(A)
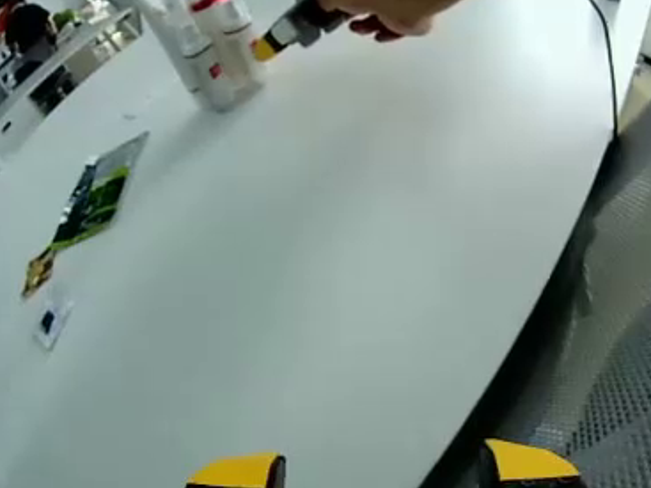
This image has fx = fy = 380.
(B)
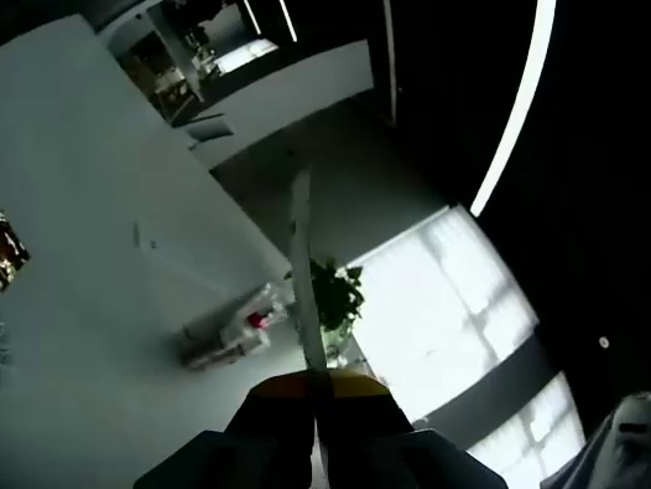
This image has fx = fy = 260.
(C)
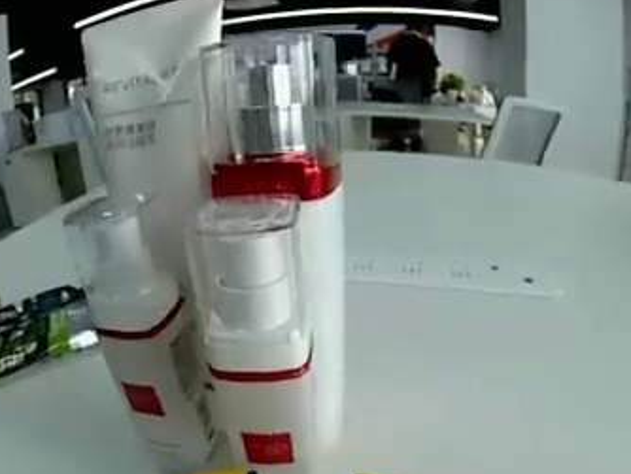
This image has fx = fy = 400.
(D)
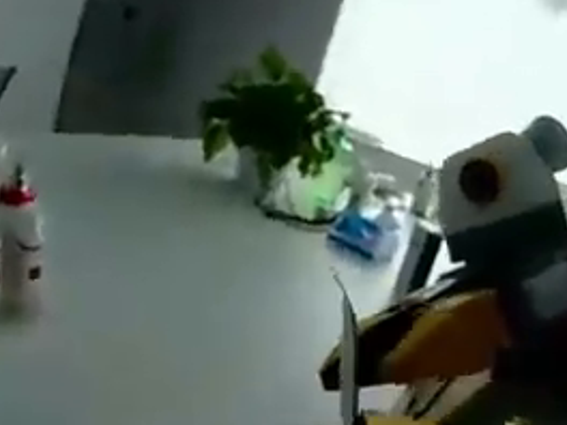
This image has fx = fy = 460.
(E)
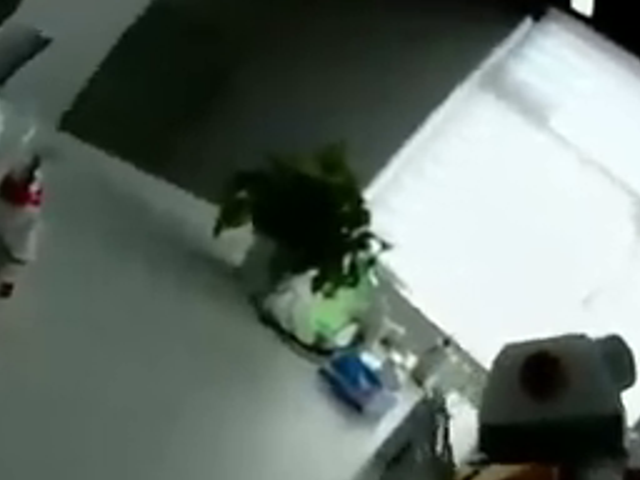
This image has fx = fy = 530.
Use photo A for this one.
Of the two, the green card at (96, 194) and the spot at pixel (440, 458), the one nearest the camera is the spot at pixel (440, 458).
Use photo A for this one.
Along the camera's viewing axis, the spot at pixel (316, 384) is 20.2 centimetres out.
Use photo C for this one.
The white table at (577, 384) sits 18.9 centimetres from the camera.
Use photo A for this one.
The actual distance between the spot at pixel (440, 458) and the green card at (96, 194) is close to 44.9 centimetres.
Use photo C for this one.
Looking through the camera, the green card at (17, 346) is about 23.1 centimetres away.
